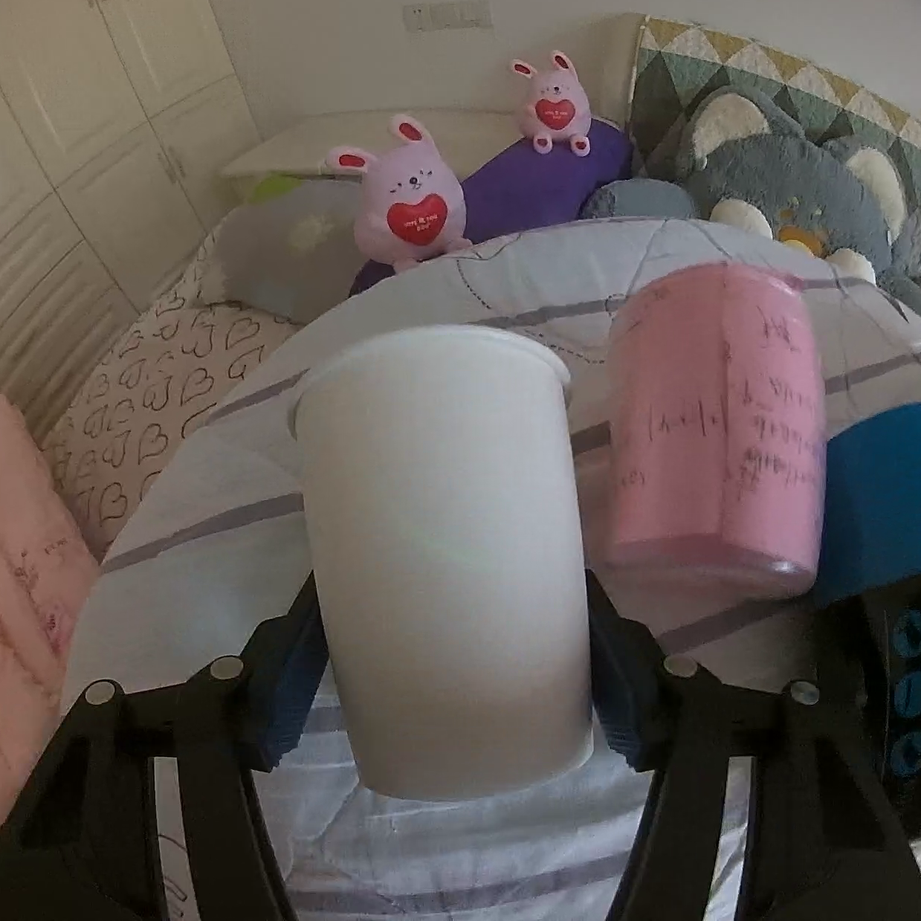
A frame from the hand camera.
The white paper cup near x=431, y=435: how wide (centimetres)? Leave out the unit.
5.5

i need the depth for the pink cup near x=712, y=358
Report lengths in centimetres. Leave out the unit.
8.6

i need the depth for the white paper cup near x=431, y=435
Report lengths in centimetres. Leave out the unit.
8.3

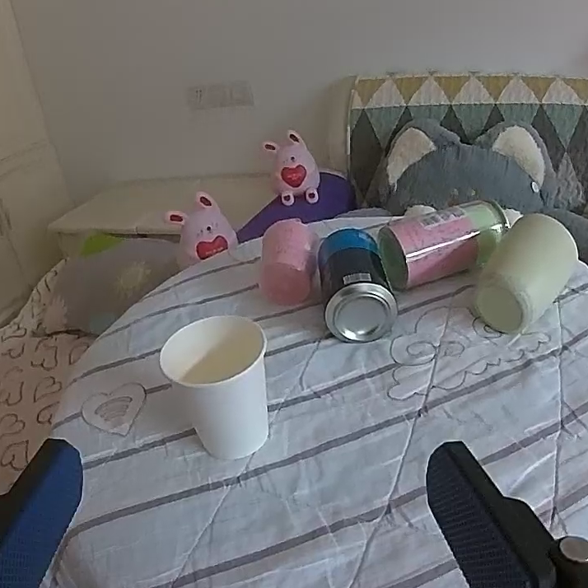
The pink bottle near x=286, y=245: how wide (centimetres)? Leave out the unit.
5.1

i need the depth for the pink bottle near x=286, y=245
Report lengths in centimetres. Leave out the unit.
51.8

i need the depth for the striped cloth
Report lengths in centimetres. Leave out the unit.
26.8

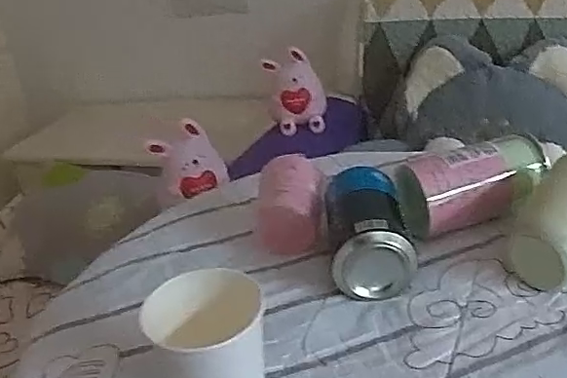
i need the depth for the pink bottle near x=291, y=182
Report lengths in centimetres. Leave out the unit.
52.4

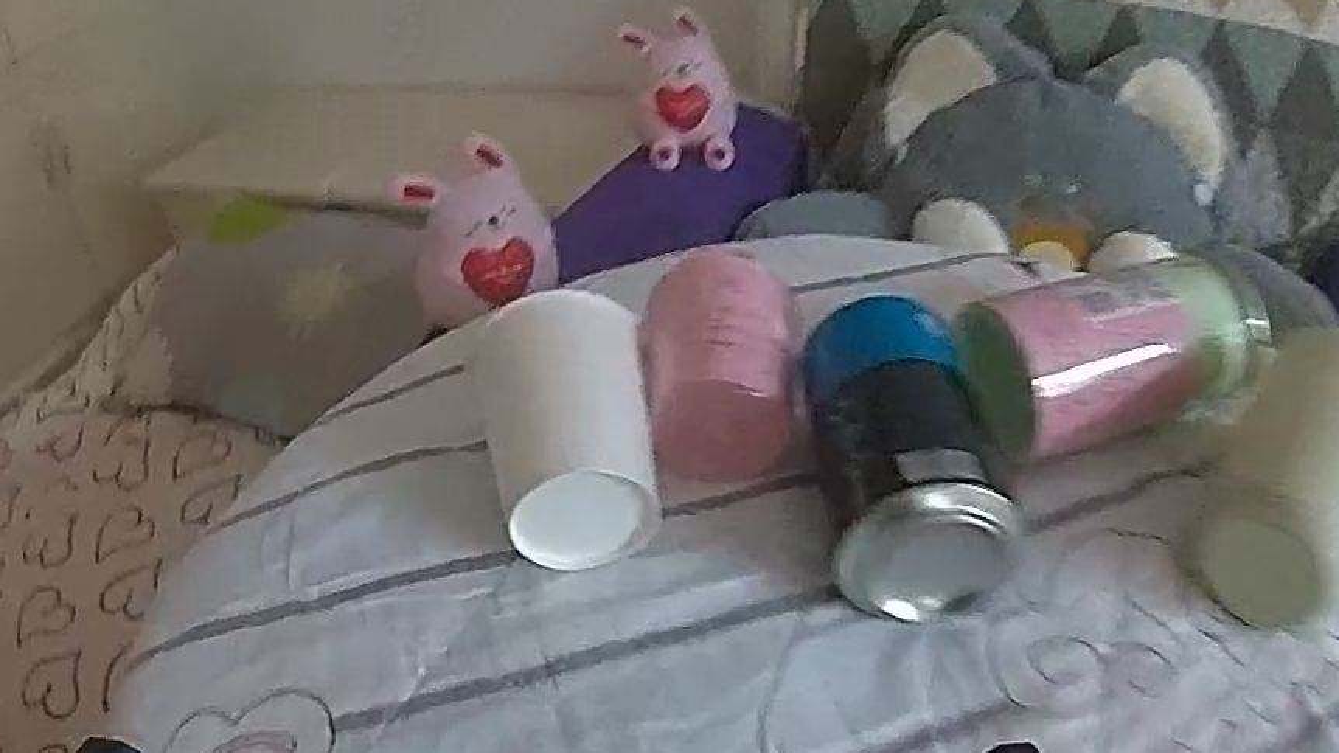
i need the depth for the white paper cup near x=558, y=359
Report lengths in centimetres. Leave out the unit.
35.0

